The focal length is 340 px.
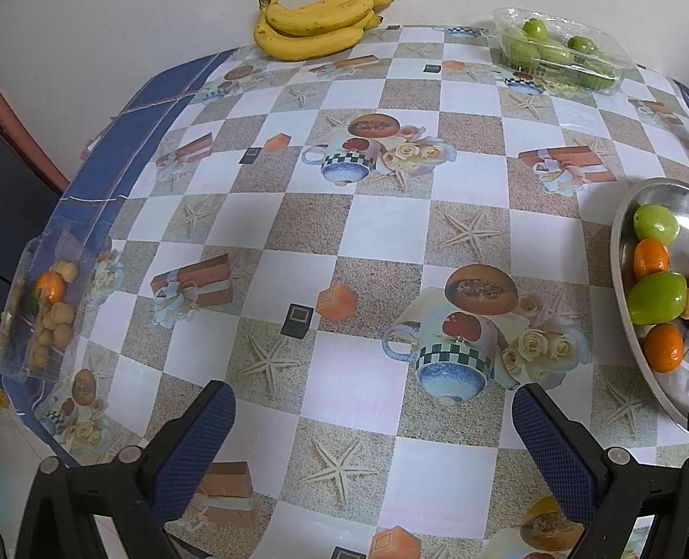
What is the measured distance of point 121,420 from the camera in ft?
0.774

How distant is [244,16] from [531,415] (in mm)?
680

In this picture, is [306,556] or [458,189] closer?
[306,556]

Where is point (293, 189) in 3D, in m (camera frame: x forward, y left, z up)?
(0.300, 0.048, 0.083)

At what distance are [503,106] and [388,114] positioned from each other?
0.410ft

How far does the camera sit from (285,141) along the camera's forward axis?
33.3cm

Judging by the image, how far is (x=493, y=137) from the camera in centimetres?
27.9

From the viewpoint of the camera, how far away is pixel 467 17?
15.00 inches

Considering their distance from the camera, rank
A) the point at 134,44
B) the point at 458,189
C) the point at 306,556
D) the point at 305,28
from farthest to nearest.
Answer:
1. the point at 134,44
2. the point at 305,28
3. the point at 458,189
4. the point at 306,556

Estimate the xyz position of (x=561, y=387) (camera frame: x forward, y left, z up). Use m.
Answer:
(0.179, -0.142, -0.072)

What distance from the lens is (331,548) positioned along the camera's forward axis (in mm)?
164

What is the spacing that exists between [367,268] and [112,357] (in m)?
0.262

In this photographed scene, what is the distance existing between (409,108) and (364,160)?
90mm

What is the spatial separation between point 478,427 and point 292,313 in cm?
15.1

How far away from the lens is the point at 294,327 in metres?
0.239

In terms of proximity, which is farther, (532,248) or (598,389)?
(532,248)

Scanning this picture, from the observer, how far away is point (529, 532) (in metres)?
0.140

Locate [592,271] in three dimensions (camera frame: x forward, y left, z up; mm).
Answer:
(206, -190, 7)

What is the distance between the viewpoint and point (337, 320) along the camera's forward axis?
0.769 feet

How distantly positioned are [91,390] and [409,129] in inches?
16.40

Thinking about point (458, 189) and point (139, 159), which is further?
point (139, 159)

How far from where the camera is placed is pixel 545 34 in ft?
1.021

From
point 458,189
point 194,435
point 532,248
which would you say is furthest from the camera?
point 458,189
